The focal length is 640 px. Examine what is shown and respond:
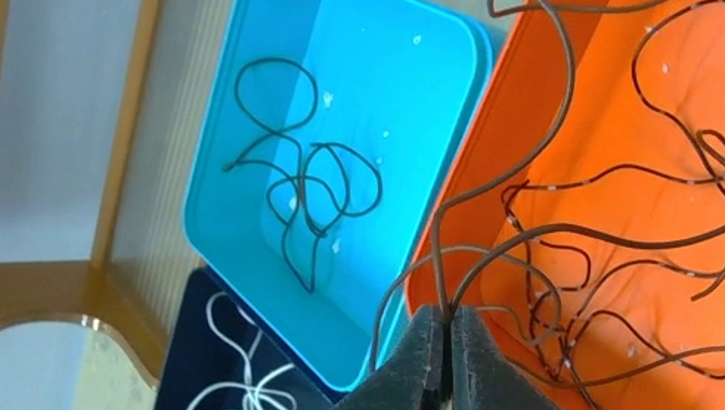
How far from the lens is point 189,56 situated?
52.8 centimetres

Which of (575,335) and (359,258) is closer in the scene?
(575,335)

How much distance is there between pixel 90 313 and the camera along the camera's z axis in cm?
53.8

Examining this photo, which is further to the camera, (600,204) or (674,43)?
(600,204)

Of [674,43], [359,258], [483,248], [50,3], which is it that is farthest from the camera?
[50,3]

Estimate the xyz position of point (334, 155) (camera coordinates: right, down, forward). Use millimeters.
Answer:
(-15, -28, 382)

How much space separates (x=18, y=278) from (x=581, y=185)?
0.473 meters

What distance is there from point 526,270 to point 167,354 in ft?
0.819

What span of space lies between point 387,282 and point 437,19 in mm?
144

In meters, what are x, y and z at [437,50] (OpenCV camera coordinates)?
(0.040, -0.080, 0.339)

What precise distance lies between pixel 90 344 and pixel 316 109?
1.342ft

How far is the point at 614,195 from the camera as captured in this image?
26.3 cm

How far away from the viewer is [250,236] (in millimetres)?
442

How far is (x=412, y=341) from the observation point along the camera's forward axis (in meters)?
0.116

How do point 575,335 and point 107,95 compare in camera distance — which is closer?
point 575,335

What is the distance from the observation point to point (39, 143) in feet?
1.774

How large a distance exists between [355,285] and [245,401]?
0.421 ft

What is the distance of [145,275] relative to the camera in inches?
22.75

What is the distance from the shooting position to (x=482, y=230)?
294mm

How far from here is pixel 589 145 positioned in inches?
10.72

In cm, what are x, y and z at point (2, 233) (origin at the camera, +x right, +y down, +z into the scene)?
(-28.7, 2.5, 55.9)

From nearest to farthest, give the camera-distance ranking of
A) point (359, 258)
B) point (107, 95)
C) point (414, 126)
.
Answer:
point (414, 126) < point (359, 258) < point (107, 95)

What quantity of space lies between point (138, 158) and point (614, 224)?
429 mm
